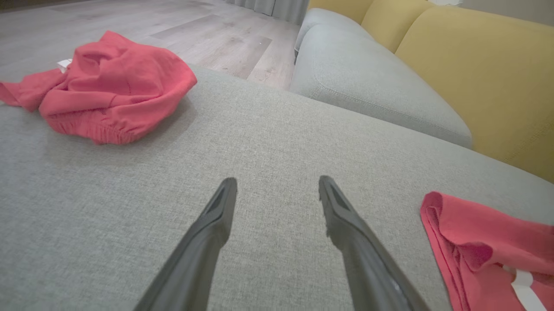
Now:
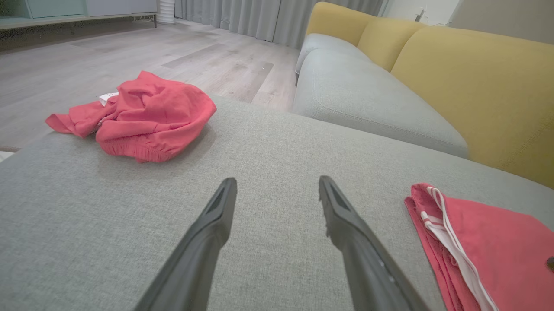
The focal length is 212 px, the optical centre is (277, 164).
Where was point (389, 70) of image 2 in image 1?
[394, 51]
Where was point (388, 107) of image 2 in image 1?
[392, 90]
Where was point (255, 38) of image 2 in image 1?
[253, 10]
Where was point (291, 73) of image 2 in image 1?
[290, 50]
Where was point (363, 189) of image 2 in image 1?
[367, 183]
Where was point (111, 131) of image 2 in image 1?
[56, 103]
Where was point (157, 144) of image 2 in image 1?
[115, 122]
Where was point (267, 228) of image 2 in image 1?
[251, 231]
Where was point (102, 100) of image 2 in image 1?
[62, 67]
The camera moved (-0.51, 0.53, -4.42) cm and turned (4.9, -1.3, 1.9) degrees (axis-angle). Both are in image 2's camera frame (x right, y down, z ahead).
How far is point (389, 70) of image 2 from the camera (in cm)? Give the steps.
Match in image 1: (394, 51)
Lens distortion: small
Without the rotation = (394, 51) rotated by (-4.9, 1.3, -1.9) degrees = (392, 68)
Parallax in x = 392 - 389 = 3 px, too small to triangulate
Depth by eye ≈ 155.9 cm
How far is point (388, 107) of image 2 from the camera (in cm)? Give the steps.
Match in image 1: (392, 90)
Lens distortion: small
Without the rotation = (392, 90) rotated by (-4.9, 1.3, -1.9) degrees = (393, 105)
Parallax in x = 393 - 388 = 5 px, too small to triangulate
Depth by eye ≈ 69.6 cm
